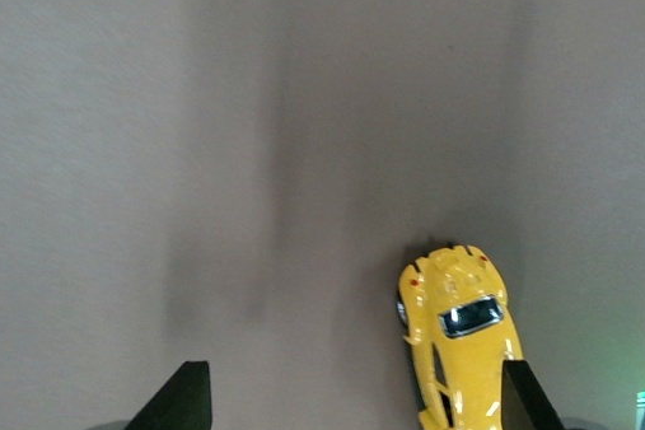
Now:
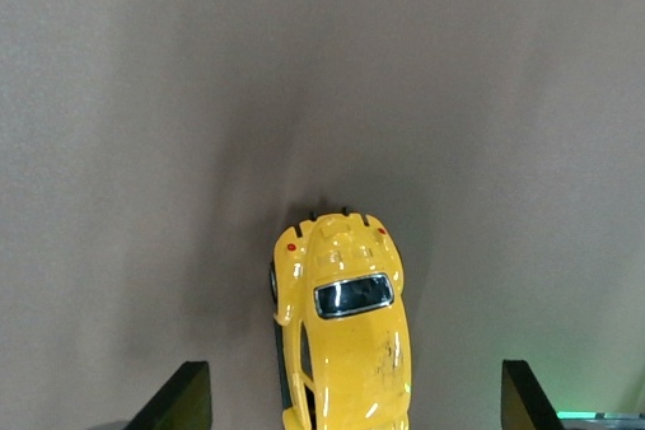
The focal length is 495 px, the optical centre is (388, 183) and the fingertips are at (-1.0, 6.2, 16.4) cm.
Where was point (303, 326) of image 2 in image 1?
[434, 345]
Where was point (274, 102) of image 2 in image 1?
[383, 165]
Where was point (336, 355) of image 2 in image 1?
[463, 366]
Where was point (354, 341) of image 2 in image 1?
[476, 353]
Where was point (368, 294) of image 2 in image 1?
[482, 314]
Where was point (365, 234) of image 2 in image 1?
[471, 263]
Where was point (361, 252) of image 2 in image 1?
[471, 280]
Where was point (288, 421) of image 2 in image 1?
[425, 421]
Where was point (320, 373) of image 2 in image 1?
[453, 381]
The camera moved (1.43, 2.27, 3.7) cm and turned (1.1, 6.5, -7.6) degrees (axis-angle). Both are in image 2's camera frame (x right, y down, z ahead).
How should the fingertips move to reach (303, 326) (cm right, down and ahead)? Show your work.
Same point in image 1: (434, 345)
Lens distortion: small
Corrected for the turn = (434, 345) rotated by (-1.1, -6.5, 7.6) degrees = (355, 356)
Shift in x = 355 - 303 = 52 px
Pixels from centre = 355 - 388 = -33 px
Depth = (focal length * move right - pixels from centre * move ahead) / shift = (495 * 1.43 - (-33) * 3.7) / 52 = (707.85 - (-122.1)) / 52 = 829.95 / 52 = 16.0 cm
Right of the camera = (x - centre x) * depth / focal length = (303 - 388) * 16.0 / 495 = -2.7 cm
Down from the camera = (y - centre y) * depth / focal length = (326 - 183) * 16.0 / 495 = 4.6 cm
From the fingertips = (right, down, depth) - fingertips = (-2.7, 4.6, 16.0) - (-1.0, 6.2, 16.4) = (-1.7, -1.6, -0.4) cm
Between the fingers? maybe
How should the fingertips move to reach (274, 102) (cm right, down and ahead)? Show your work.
Same point in image 1: (383, 165)
Lens distortion: small
Corrected for the turn = (383, 165) rotated by (-1.1, -6.5, 7.6) degrees = (329, 170)
Shift in y = 170 - 102 = 68 px
Pixels from centre = 170 - 183 = -13 px
Depth = (focal length * move down - pixels from centre * move ahead) / shift = (495 * 2.27 - (-13) * 3.7) / 68 = (1123.65 - (-48.1)) / 68 = 1171.75 / 68 = 17.2 cm
Right of the camera = (x - centre x) * depth / focal length = (274 - 388) * 17.2 / 495 = -4.0 cm
Down from the camera = (y - centre y) * depth / focal length = (102 - 183) * 17.2 / 495 = -2.8 cm
From the fingertips = (right, down, depth) - fingertips = (-4.0, -2.8, 17.2) - (-1.0, 6.2, 16.4) = (-3.0, -9.0, 0.8) cm
Between the fingers? no
